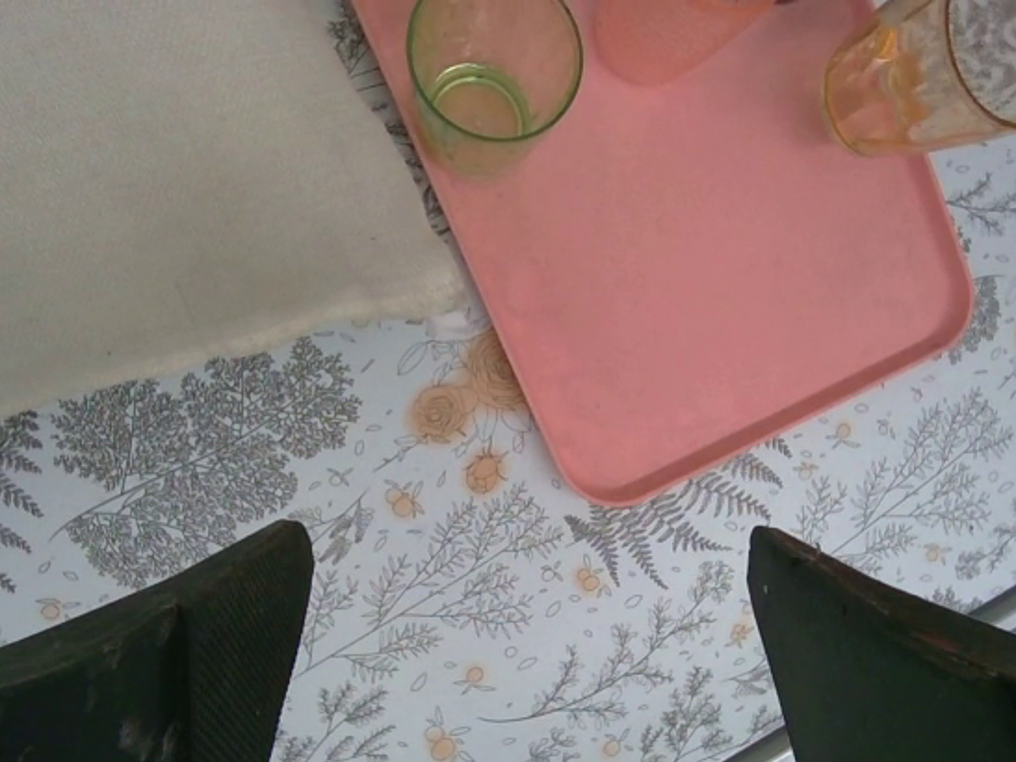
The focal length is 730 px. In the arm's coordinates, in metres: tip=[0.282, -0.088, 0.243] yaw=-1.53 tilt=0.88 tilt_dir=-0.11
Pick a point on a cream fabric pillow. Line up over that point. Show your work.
Cream fabric pillow: at (169, 186)
Where the gripper would land: (452, 481)
Offset right in the image ~ -0.102 m
Offset up in the image ~ 0.104 m
Image right, in the arm's axes = (cos(yaw), sin(yaw)) = (cos(-1.53), sin(-1.53)) = (0.041, -0.999)
Image up, in the arm's axes = (-sin(yaw), cos(yaw)) = (0.999, 0.041)
Move = offset right * image right + offset up * image up = -0.102 * (0.041, -0.999) + 0.104 * (0.999, 0.041) = (0.100, 0.106) m
New position = tip + move = (0.282, -0.088) + (0.100, 0.106) = (0.382, 0.018) m
Length of the move = sqrt(0.100**2 + 0.106**2) = 0.146 m
Lined up before moving (within 0.02 m)? 0.146 >= 0.02, so no
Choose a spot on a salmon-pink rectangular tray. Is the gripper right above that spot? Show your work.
Salmon-pink rectangular tray: at (699, 274)
Where the gripper would land: (452, 481)
Offset right in the image ~ 0.135 m
Offset up in the image ~ 0.112 m
Image right, in the arm's axes = (cos(yaw), sin(yaw)) = (cos(-1.53), sin(-1.53)) = (0.041, -0.999)
Image up, in the arm's axes = (-sin(yaw), cos(yaw)) = (0.999, 0.041)
Move = offset right * image right + offset up * image up = 0.135 * (0.041, -0.999) + 0.112 * (0.999, 0.041) = (0.117, -0.130) m
New position = tip + move = (0.282, -0.088) + (0.117, -0.130) = (0.399, -0.218) m
Length of the move = sqrt(0.117**2 + (-0.130)**2) = 0.175 m
Lined up (within 0.02 m)? 0.175 >= 0.02, so no
